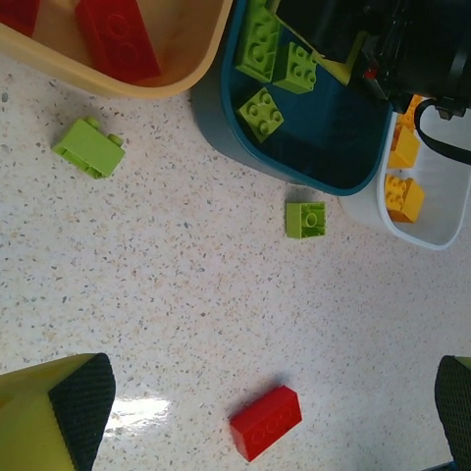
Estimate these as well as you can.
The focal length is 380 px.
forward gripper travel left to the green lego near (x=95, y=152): 5.8 inches
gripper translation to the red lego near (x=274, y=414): 0.0 inches to the right, 8.8 inches down, 6.4 inches forward
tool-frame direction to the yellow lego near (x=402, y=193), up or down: down
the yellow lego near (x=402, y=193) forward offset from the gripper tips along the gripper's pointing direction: 12.2 inches
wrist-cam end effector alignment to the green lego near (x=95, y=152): 4.1 inches to the left, 0.6 inches up
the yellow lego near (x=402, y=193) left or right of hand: right
